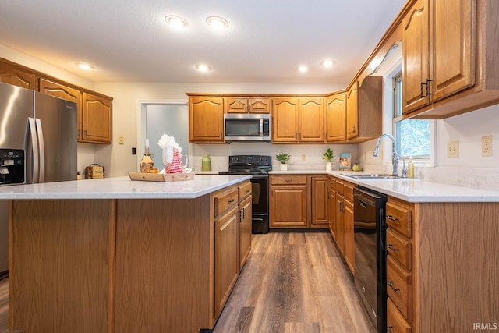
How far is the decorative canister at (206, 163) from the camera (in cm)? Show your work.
Opposite edges: (206, 154), (205, 171)
Real span ≈ 29.5 cm
Span in pixels = sqrt((206 - 205)^2 + (171 - 154)^2) = 17 px
Focal length ≈ 230 px
Distance from the camera = focal length * real span / span in pixels = 230 * 29.5 / 17 = 399.1 cm
